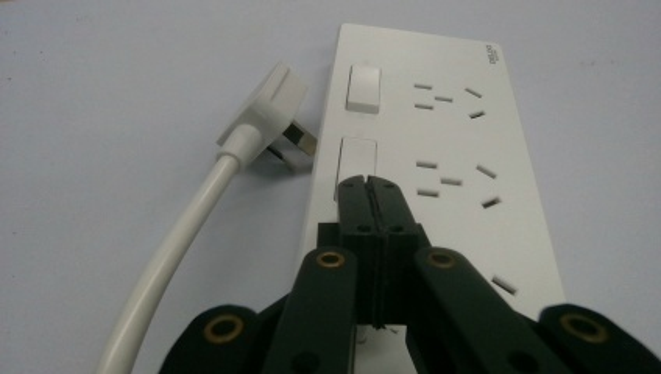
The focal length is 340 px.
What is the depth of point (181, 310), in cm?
11.9
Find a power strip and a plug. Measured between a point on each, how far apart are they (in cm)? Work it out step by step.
Power strip: at (421, 127), depth: about 14.0 cm
Plug: at (262, 122), depth: about 12.5 cm
Gap in the image plane: about 6.3 cm
Depth gap = 14.0 - 12.5 = 1.5 cm
Distance = sqrt(gap in the image plane^2 + depth gap^2) = sqrt(6.3^2 + 1.5^2) = 6.5 cm
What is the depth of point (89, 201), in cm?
13.8
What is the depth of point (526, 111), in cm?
18.6
